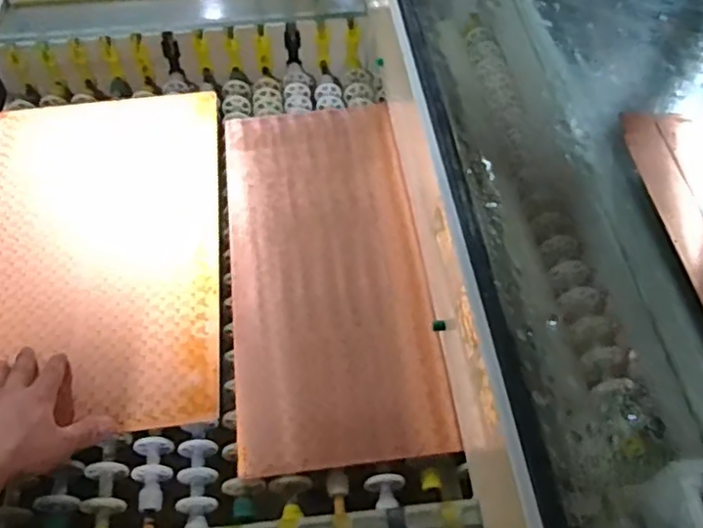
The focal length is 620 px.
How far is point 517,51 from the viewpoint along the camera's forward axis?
791 mm

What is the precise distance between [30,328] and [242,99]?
449mm

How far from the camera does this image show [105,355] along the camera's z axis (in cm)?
64.9

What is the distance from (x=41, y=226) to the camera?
29.98 inches

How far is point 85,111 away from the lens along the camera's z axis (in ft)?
2.914

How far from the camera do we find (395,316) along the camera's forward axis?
2.226 feet

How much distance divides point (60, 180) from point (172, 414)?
15.15 inches

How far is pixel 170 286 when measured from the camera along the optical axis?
701mm

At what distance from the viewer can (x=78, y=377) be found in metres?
0.628

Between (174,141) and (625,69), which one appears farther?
(174,141)

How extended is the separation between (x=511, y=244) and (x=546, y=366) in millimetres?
154

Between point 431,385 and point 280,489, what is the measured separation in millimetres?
183

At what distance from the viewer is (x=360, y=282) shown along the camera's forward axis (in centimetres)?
70.7

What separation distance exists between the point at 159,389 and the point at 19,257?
269mm

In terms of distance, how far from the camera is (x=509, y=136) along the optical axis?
0.808m

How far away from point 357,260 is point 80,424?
34.6cm

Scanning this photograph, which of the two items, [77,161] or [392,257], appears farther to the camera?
[77,161]

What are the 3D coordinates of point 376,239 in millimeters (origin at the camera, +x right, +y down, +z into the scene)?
(29, -28, 754)

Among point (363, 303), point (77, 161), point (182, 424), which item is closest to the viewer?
point (182, 424)

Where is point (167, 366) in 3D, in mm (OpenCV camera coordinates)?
(-194, 109, 638)

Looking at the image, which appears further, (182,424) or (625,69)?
(625,69)

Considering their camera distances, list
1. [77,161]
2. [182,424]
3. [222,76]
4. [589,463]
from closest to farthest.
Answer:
[589,463] → [182,424] → [77,161] → [222,76]

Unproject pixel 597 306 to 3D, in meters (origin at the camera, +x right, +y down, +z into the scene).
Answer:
(0.258, 0.046, 0.660)
